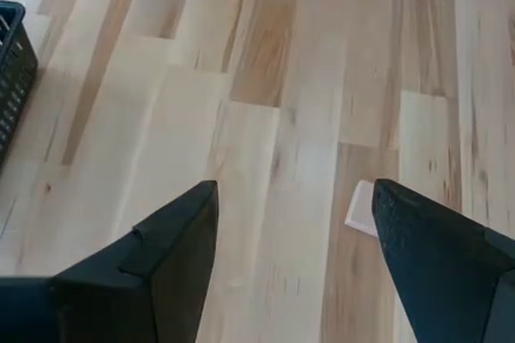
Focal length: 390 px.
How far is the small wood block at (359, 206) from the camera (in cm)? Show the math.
True size ≈ 3.2 cm
Endpoints: (358, 183), (361, 232)
Size in pixels = sqrt((361 - 358)^2 + (232 - 183)^2) = 49 px
Depth = focal length * true size / size in pixels = 390 * 3.2 / 49 = 25.5 cm
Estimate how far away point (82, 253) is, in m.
0.242
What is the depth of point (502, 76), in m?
0.302
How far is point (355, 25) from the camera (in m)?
0.315
